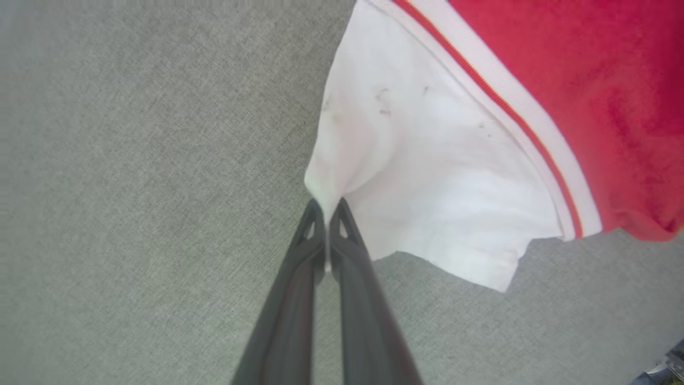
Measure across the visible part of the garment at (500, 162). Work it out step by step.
True size ≈ 13.2 cm
Edges: (470, 281), (536, 29)
Size in the image = sqrt((536 - 470)^2 + (281 - 29)^2) = 260 px
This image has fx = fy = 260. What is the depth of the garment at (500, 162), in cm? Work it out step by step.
Distance = focal length * true size / size in the image = 260 * 13.2 / 260 = 13.2 cm
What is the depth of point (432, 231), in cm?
14.0
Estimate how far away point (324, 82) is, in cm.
13.1
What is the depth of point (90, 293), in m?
0.163
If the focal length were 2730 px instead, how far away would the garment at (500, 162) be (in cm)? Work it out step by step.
Distance = focal length * true size / size in the image = 2730 * 13.2 / 260 = 138.6 cm
